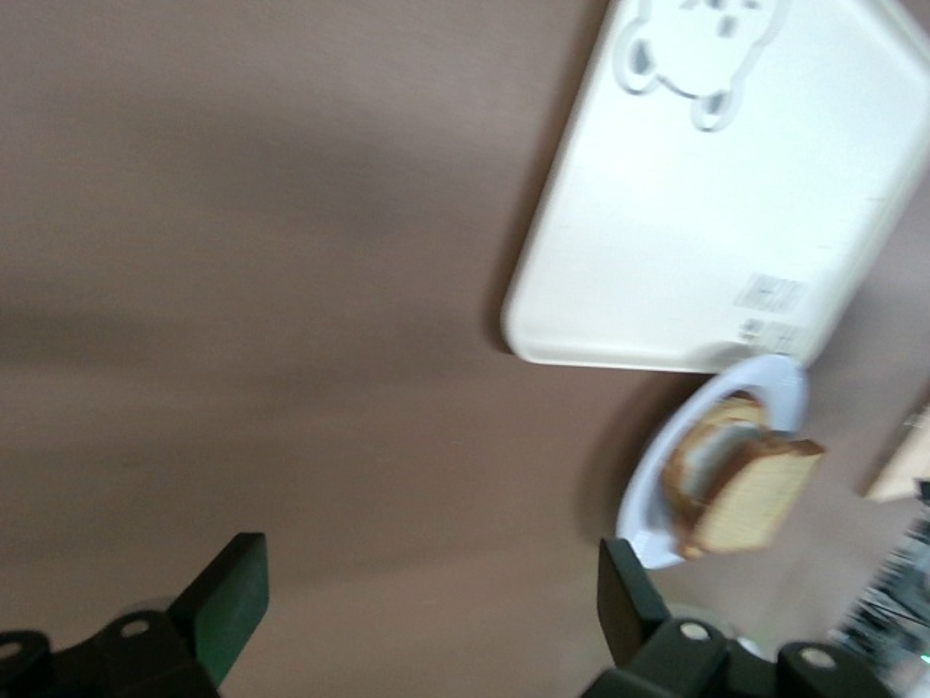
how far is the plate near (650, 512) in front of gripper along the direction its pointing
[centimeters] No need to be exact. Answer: ~31 cm
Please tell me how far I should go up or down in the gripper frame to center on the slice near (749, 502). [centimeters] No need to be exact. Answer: Down 8 cm
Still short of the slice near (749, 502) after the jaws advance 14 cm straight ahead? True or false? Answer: True
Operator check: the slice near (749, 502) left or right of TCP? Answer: Right
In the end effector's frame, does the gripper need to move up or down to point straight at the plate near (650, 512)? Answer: Down
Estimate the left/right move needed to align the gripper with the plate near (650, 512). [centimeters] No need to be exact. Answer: Right 17 cm
